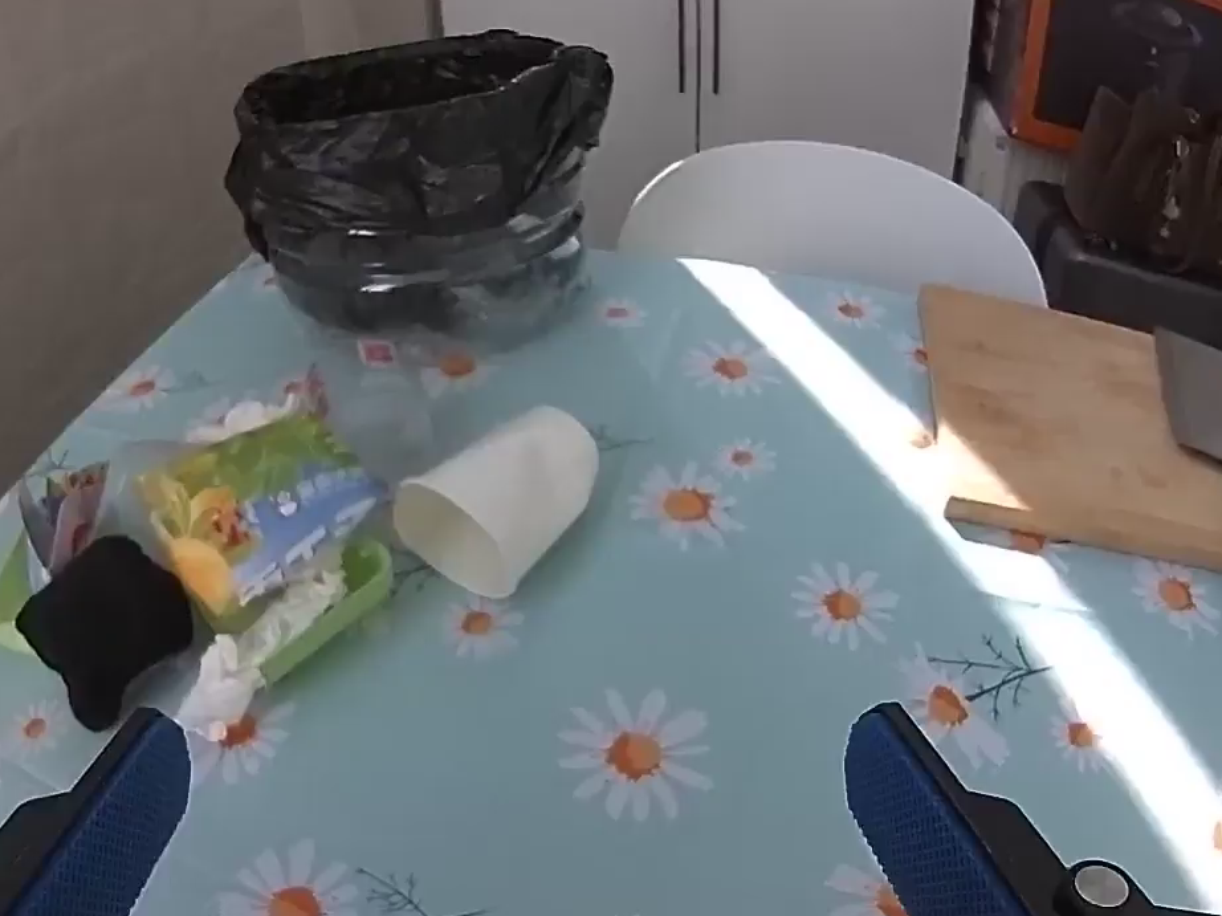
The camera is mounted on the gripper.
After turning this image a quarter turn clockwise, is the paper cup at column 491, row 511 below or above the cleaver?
above

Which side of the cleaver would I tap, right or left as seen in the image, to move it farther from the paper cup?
left

